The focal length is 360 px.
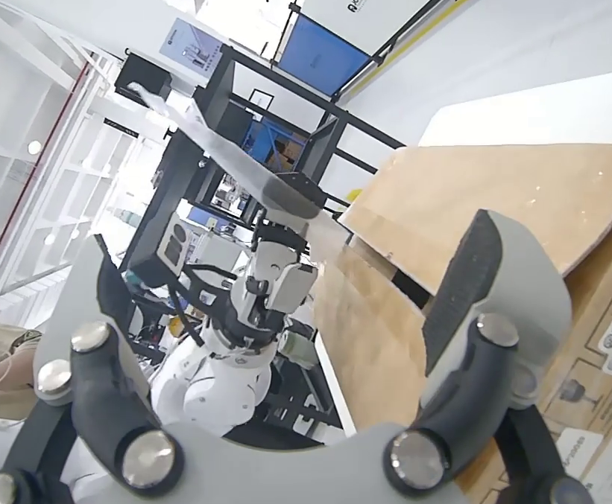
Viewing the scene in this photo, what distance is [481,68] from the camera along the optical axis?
182.6 cm

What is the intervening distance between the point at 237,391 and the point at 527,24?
6.768ft

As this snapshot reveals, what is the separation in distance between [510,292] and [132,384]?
80 millimetres

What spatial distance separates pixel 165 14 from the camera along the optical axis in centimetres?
368.5

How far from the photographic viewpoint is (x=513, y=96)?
0.53 meters

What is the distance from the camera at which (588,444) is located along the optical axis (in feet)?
0.61

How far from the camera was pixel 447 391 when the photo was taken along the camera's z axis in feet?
0.24

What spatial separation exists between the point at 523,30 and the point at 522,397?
2.13 m

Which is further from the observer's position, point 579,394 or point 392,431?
point 579,394

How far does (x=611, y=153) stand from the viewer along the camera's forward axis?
177mm

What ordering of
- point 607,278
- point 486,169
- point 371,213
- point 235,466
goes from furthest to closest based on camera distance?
point 371,213 → point 486,169 → point 607,278 → point 235,466

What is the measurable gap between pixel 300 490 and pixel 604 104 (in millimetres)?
498

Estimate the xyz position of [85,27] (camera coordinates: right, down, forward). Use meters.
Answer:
(-2.495, -2.443, 3.621)

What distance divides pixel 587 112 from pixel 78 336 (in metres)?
0.52

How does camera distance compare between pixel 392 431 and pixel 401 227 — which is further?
pixel 401 227

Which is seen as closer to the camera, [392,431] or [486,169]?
[392,431]

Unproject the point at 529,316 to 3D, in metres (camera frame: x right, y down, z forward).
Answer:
(0.046, 0.014, 0.077)

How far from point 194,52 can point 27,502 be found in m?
4.53

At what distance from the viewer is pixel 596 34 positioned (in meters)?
1.19

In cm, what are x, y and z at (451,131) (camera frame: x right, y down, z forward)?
(27.3, -21.8, 66.6)

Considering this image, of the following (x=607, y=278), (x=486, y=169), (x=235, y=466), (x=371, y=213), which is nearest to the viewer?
(x=235, y=466)

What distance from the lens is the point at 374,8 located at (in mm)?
2991

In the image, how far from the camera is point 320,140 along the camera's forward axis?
1111 millimetres
